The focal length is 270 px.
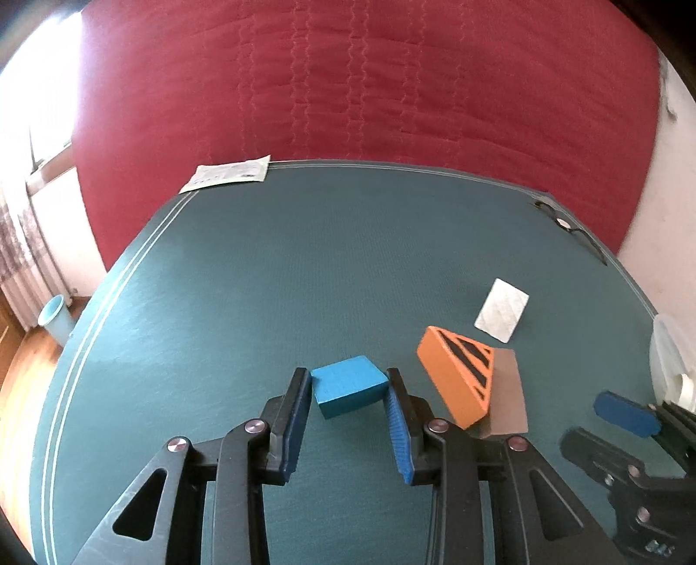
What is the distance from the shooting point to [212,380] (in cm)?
14.3

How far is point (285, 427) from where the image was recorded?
0.08 meters

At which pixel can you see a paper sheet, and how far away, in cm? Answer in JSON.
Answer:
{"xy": [229, 174], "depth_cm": 36.4}

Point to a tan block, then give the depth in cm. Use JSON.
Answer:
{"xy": [509, 391], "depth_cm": 13.1}

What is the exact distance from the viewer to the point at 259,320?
177mm

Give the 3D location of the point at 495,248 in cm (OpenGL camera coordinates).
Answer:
(16.1, 6.3, -26.2)

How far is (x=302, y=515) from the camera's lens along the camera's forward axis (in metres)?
0.10

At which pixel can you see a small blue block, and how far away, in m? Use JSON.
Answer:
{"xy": [350, 387], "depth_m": 0.106}

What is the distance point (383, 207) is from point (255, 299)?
0.637ft

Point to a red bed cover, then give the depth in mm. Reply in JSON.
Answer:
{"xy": [370, 87], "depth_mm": 355}

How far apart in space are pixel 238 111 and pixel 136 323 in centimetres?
41.7

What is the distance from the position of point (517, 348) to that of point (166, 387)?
0.24 meters

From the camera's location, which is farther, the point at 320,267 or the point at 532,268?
the point at 532,268

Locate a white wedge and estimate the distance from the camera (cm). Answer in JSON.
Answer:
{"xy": [501, 310], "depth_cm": 17.4}

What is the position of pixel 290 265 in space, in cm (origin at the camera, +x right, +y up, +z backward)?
(-4.9, 3.3, -22.0)

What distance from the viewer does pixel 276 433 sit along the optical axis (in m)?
0.07

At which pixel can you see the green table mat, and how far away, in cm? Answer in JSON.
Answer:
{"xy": [305, 283], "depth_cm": 20.6}

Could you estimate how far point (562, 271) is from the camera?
0.810 ft

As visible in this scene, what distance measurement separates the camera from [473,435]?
0.412ft

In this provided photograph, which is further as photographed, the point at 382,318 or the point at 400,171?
the point at 400,171

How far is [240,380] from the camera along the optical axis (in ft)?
0.48

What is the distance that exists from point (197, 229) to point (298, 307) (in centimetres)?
17.7

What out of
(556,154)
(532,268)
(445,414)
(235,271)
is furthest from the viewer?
(556,154)
